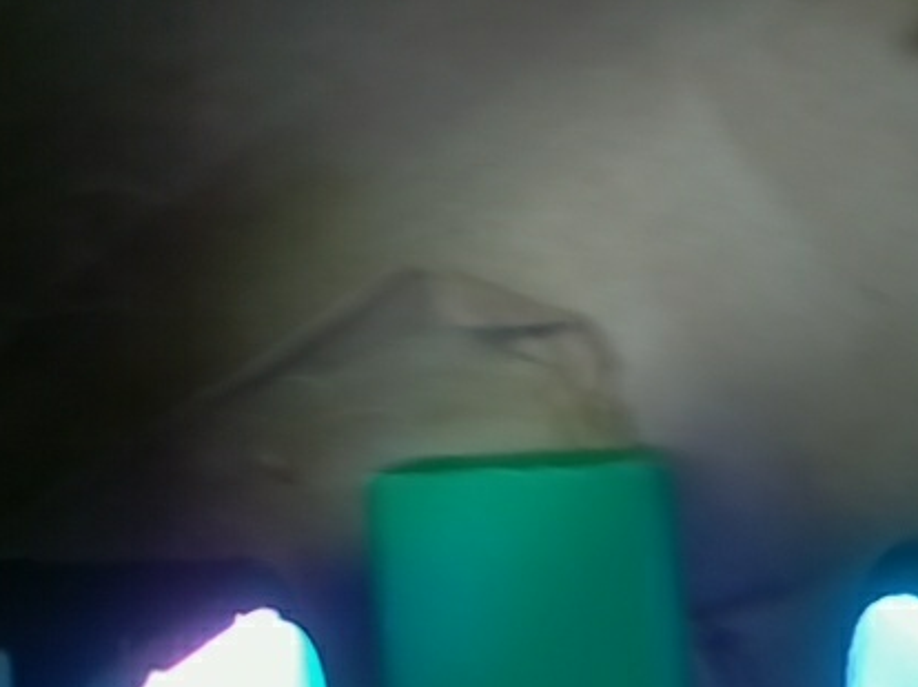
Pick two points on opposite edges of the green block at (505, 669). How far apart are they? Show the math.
Actual size ≈ 3.0 cm
Edge pixels: (383, 678), (687, 658)
Apparent size = √((687 − 383)² + (678 − 658)²) = 305 px
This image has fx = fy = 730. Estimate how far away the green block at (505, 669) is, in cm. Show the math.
Distance = focal length × actual size / apparent size = 730 × 3.0 / 305 = 7.2 cm
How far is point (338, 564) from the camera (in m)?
0.087
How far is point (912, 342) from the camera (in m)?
0.086
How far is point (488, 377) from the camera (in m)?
0.087
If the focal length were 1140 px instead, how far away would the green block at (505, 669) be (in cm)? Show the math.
Distance = focal length × actual size / apparent size = 1140 × 3.0 / 305 = 11.2 cm
